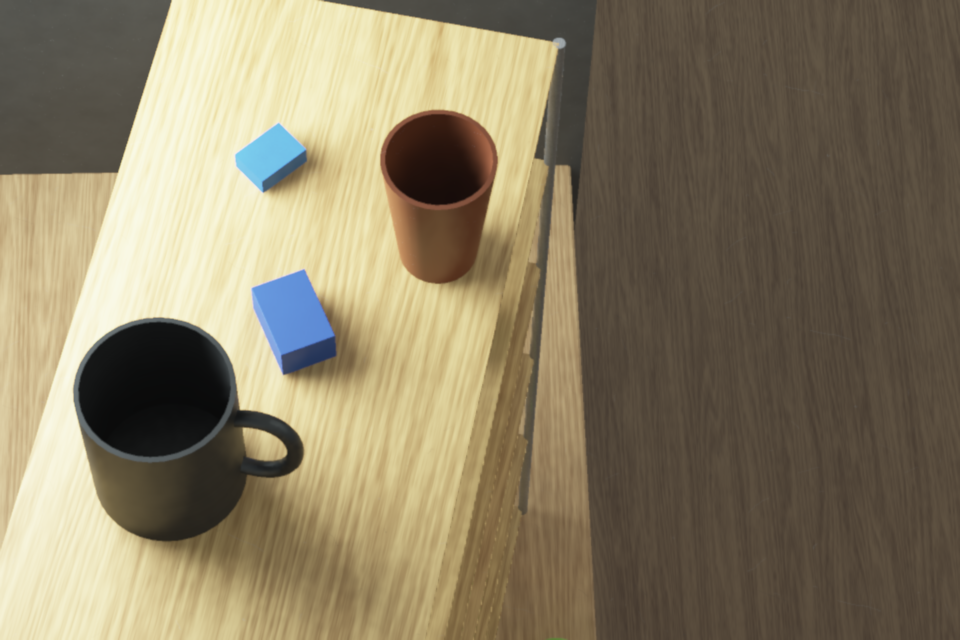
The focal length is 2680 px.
Going straight from the block at pixel (293,322) to the mug at pixel (166,413) covers 0.1 metres.
The cup at pixel (438,175) has a depth from the camera of 1.6 metres.
The distance between the lens and the surface at (527,485) is 2.3 metres.
The surface at (179,56) appears at a camera distance of 1.7 metres.
Between the mug at pixel (166,413) and the surface at (501,406), the one that lies farther from the camera is the surface at (501,406).
